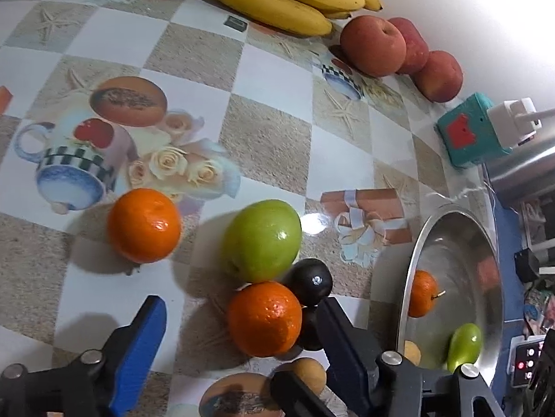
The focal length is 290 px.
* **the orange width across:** 3.8 centimeters
